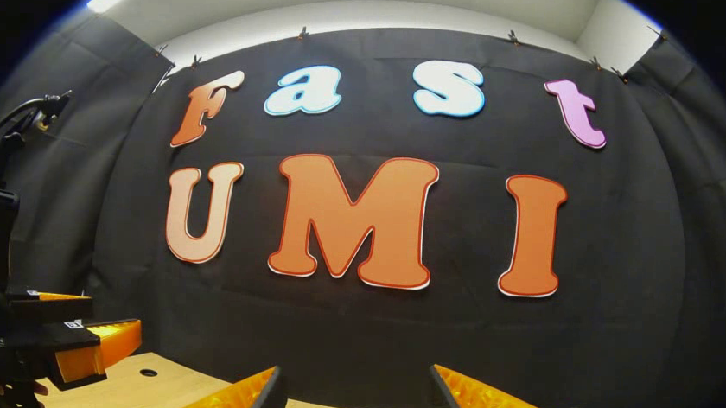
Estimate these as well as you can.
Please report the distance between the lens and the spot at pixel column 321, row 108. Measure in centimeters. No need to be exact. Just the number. 68
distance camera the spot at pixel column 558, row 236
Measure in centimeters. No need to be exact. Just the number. 50
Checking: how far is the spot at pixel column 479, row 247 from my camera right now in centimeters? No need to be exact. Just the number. 52
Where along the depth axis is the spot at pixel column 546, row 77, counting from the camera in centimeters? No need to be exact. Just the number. 64
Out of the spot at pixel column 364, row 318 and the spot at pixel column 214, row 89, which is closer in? spot at pixel column 364, row 318
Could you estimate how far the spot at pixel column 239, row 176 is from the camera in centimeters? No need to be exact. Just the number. 65
